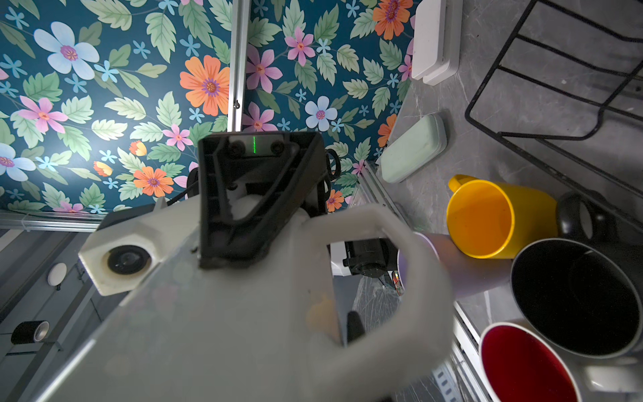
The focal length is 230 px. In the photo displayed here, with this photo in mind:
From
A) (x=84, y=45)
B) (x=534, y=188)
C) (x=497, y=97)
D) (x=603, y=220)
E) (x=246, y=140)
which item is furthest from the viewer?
(x=84, y=45)

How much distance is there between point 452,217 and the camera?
0.283 m

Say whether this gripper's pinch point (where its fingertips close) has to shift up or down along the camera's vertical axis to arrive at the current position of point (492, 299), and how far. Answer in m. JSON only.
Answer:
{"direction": "down", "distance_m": 0.090}

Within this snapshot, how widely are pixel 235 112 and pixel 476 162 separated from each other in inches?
19.77

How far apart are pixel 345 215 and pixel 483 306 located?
1.123 feet

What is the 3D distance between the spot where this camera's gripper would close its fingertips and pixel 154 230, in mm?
126

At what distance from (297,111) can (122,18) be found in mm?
359

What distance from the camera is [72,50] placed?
42.8 cm

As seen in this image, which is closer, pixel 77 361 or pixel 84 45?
pixel 77 361

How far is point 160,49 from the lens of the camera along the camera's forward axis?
45.6 cm

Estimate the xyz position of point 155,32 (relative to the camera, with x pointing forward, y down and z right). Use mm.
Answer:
(440, -297, -356)

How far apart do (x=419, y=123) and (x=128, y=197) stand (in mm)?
756

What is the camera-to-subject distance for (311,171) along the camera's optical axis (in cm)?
11.4

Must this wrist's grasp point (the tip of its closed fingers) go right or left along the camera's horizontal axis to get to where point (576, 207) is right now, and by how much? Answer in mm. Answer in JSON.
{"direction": "right", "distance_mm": 204}

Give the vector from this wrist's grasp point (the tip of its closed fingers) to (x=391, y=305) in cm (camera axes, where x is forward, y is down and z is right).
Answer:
(41.9, 18.7, 12.8)

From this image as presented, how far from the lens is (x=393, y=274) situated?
51.9 centimetres

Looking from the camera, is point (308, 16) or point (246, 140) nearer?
point (246, 140)

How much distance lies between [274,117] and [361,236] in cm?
55.3

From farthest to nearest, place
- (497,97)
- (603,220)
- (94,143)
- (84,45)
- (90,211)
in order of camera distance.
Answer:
(90,211)
(94,143)
(84,45)
(497,97)
(603,220)

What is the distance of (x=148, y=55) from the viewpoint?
0.456 metres

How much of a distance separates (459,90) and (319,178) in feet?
1.319

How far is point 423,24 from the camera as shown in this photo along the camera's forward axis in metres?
0.432

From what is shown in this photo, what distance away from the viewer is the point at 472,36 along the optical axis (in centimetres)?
39.0

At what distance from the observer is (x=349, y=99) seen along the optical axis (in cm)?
60.5

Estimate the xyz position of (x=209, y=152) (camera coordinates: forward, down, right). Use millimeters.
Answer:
(116, -20, -65)

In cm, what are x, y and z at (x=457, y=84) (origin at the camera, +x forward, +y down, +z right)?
(41.2, -18.7, 22.0)

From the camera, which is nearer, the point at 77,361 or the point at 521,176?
the point at 77,361
